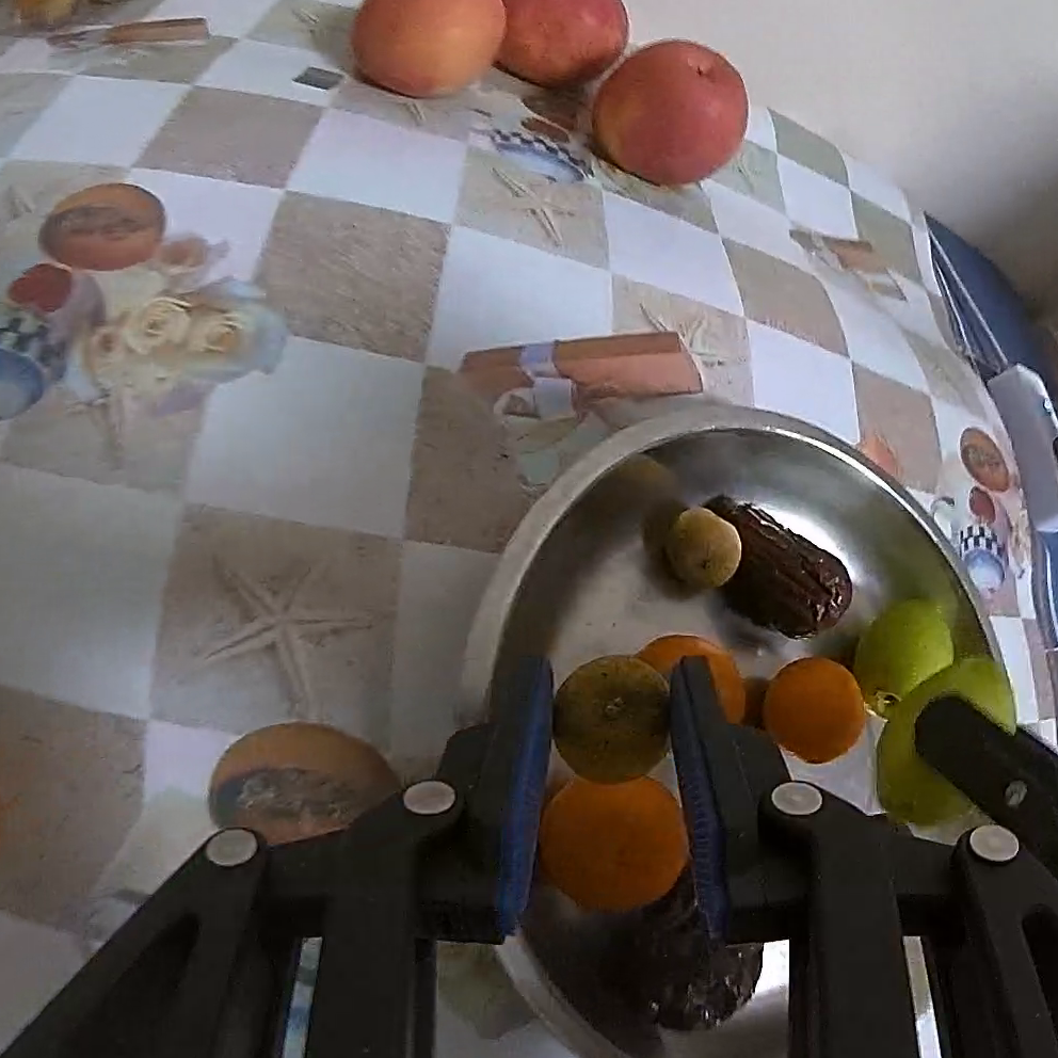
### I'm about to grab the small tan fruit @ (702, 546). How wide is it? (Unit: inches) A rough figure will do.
about 1 inch

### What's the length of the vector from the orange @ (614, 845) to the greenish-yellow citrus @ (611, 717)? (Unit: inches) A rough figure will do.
about 2 inches

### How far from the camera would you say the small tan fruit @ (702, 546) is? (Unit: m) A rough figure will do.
about 0.21 meters

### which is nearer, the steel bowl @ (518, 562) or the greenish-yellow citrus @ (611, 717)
the greenish-yellow citrus

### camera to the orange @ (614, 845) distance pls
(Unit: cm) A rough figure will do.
about 14 centimeters

